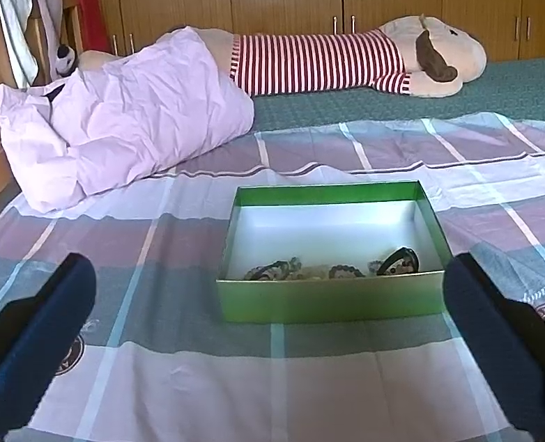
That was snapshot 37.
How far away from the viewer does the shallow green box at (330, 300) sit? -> Roughly 48.4 cm
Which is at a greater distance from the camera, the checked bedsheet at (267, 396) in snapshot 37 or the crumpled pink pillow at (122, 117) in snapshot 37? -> The crumpled pink pillow
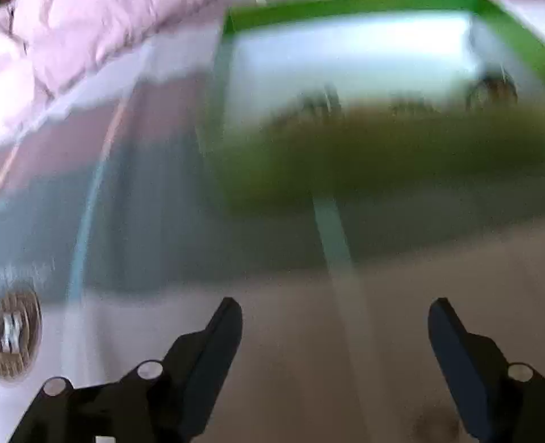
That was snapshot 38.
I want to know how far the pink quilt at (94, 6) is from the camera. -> Roughly 41.4 cm
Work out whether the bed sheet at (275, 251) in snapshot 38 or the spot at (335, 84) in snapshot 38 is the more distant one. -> The spot at (335, 84) in snapshot 38
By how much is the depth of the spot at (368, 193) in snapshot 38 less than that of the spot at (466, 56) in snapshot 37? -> 92.0 cm
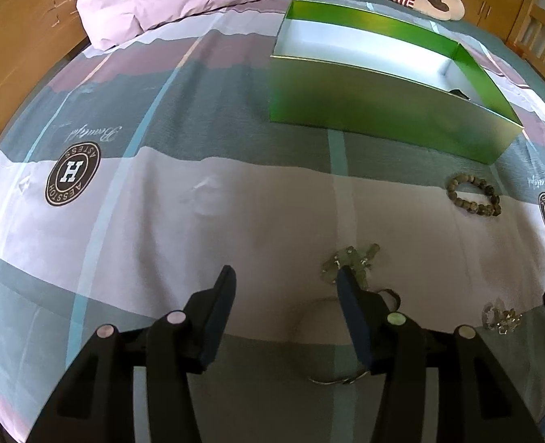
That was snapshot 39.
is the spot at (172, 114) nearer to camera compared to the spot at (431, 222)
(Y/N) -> N
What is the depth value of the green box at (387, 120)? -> Roughly 19.8 cm
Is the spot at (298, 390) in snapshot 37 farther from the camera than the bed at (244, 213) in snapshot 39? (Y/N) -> Y
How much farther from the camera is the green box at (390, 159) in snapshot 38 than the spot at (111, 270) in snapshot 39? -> 4.6 cm
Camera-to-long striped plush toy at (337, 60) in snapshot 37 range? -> Roughly 118.4 cm
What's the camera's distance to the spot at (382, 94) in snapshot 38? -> Roughly 29.0 cm
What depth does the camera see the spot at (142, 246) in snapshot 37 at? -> Roughly 64.6 cm
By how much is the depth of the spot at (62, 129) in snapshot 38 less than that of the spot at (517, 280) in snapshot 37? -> 13.7 cm
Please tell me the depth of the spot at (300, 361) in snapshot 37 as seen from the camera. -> Roughly 46.2 cm
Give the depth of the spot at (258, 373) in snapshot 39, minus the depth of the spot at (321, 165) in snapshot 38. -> -7.2 cm
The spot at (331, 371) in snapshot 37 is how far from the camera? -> Roughly 44.7 cm
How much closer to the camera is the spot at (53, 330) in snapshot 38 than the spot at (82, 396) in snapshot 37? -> 20.0 cm
